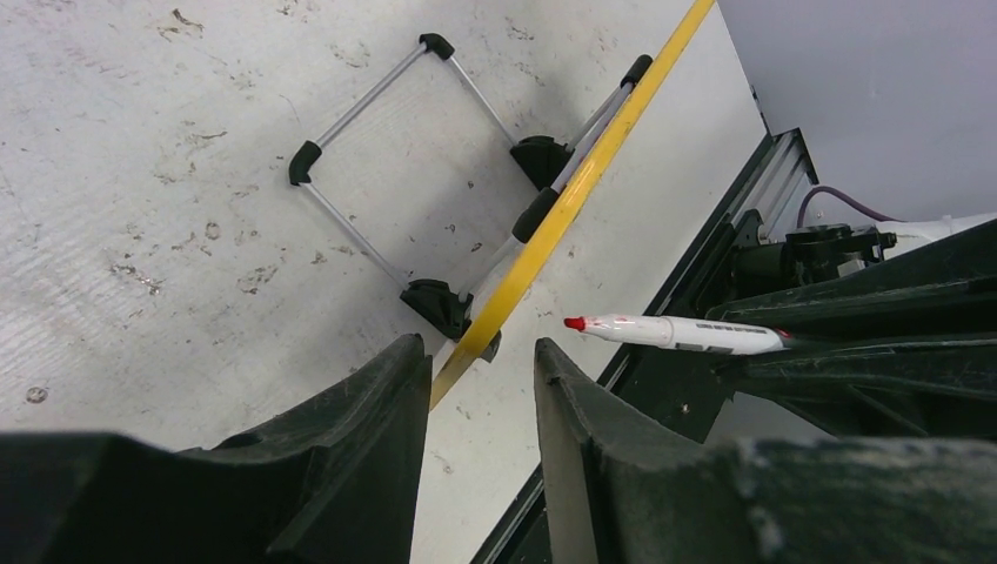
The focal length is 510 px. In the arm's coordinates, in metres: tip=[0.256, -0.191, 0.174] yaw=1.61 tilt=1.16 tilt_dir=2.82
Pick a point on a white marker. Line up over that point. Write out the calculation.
White marker: pixel (680, 334)
Spot straight below the gripper: (297, 353)
Gap right in the picture ≈ 0.046 m
Gap up in the picture ≈ 0.004 m
Picture right, in the arm's axes = (cos(yaw), sin(yaw)) = (cos(1.61), sin(1.61)) = (-0.039, 0.999)
Picture up, in the arm's axes = (-sin(yaw), cos(yaw)) = (-0.999, -0.039)
Move = gap right * picture right + gap up * picture up = 0.046 * (-0.039, 0.999) + 0.004 * (-0.999, -0.039) = (-0.006, 0.046) m
New position = tip + move = (0.256, -0.191) + (-0.006, 0.046) = (0.250, -0.145) m
Length of the move = sqrt((-0.006)^2 + 0.046^2) = 0.046 m
Lined up before moving (within 0.02 m)? 0.046 >= 0.02, so no
